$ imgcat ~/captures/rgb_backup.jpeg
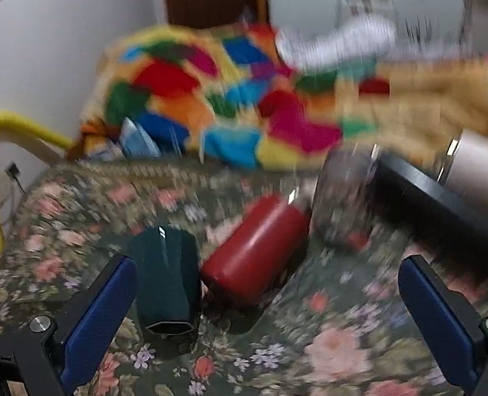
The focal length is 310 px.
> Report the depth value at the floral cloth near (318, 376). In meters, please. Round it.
0.23
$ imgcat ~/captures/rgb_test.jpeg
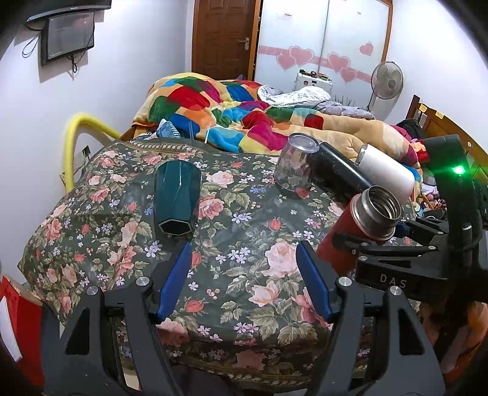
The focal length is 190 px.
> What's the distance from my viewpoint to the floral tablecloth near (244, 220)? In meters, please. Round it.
0.27
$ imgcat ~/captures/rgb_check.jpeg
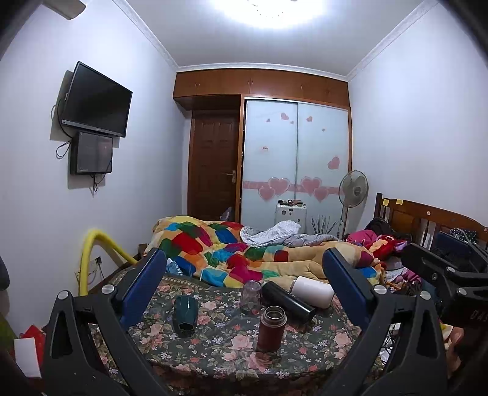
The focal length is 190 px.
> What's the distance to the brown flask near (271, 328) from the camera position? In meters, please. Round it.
0.32
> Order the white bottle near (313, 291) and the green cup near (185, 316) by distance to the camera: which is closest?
green cup
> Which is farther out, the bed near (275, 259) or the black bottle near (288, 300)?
bed
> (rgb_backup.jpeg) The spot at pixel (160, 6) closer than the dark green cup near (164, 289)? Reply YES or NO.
NO
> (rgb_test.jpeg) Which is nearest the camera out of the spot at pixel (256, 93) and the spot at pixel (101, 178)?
spot at pixel (101, 178)
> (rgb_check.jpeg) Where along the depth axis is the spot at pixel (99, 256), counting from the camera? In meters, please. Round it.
1.12
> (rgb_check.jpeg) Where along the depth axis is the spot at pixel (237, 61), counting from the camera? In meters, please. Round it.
2.10
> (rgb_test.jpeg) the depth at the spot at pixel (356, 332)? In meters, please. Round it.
0.04
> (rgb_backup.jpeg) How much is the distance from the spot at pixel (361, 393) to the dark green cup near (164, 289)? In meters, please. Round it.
0.19
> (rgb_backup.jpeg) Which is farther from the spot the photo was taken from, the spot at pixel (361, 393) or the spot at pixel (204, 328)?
spot at pixel (204, 328)
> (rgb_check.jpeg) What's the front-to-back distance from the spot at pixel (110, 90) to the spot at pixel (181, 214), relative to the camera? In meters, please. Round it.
2.05
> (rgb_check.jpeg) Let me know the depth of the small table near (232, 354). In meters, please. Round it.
0.33
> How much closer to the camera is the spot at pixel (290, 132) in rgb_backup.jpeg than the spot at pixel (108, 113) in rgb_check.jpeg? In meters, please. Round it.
0.47
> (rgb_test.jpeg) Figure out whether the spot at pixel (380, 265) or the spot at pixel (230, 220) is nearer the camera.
spot at pixel (380, 265)
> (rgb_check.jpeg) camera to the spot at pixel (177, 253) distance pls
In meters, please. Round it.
0.89
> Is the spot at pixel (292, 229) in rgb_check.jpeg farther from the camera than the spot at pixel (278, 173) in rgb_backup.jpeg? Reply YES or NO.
YES
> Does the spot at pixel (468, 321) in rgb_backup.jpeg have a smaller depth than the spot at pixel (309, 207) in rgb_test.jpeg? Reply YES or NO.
YES
